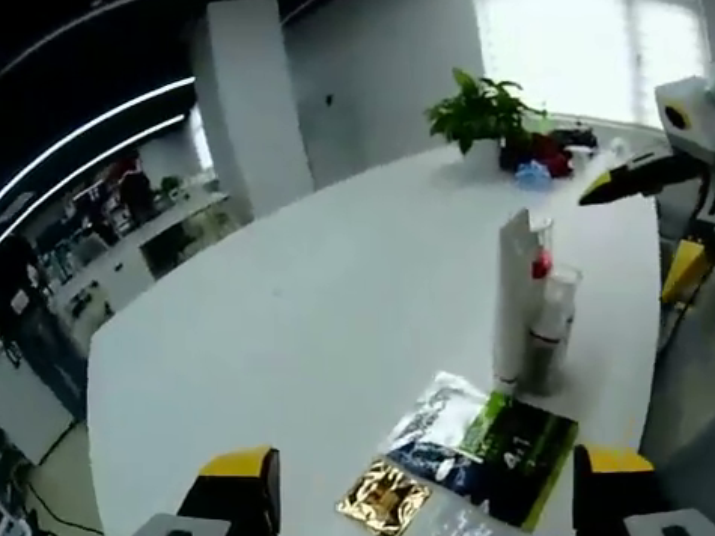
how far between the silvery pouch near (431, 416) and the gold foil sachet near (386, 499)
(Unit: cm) 9.5
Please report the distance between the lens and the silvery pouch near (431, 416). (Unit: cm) 27.9
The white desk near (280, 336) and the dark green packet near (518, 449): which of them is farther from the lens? white desk
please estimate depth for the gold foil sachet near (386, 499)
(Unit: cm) 21.6
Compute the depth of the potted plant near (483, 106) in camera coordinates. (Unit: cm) 89.8
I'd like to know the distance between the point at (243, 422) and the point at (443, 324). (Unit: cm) 28.1
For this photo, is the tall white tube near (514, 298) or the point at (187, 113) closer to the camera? tall white tube near (514, 298)
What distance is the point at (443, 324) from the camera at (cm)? 39.4
